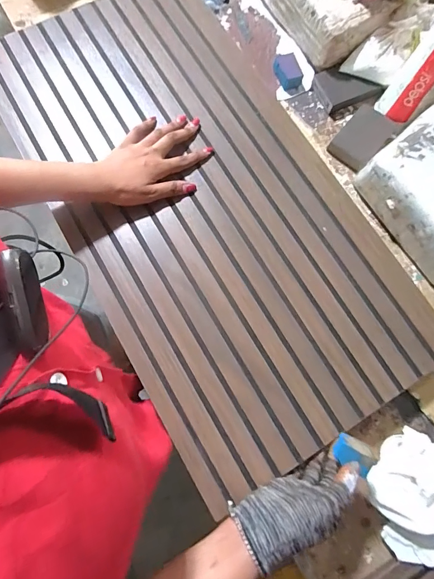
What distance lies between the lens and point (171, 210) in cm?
50.4

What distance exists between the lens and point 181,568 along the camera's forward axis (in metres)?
0.352

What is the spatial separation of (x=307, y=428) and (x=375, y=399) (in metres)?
0.093

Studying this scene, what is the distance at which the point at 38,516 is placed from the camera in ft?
0.610

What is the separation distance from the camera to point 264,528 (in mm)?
353

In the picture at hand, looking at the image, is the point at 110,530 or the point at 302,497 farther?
the point at 302,497

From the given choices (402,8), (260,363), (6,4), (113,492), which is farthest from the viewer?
(6,4)

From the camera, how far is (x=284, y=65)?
64.1 cm

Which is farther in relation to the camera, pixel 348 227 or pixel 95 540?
pixel 348 227

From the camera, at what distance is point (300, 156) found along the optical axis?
1.806 feet

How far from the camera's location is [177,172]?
0.511 meters

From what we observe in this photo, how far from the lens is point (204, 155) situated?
523 millimetres

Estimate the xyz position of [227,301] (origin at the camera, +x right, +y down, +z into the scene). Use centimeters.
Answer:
(1.4, 1.4, 48.3)

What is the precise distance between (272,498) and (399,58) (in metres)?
0.695

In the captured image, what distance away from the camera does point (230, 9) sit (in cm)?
68.0

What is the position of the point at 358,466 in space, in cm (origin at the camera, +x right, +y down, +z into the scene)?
(14.7, 18.3, 38.7)

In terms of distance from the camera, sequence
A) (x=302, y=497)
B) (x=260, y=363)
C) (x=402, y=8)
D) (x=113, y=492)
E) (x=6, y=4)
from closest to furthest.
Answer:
1. (x=113, y=492)
2. (x=302, y=497)
3. (x=260, y=363)
4. (x=402, y=8)
5. (x=6, y=4)

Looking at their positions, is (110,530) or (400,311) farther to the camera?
(400,311)

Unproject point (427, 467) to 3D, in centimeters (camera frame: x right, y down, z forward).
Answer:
(27.4, 23.1, 48.9)

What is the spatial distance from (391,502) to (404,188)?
41.5 centimetres

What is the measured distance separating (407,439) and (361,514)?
121 mm

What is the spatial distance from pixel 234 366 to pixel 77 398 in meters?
0.267

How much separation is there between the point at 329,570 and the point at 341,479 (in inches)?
8.62
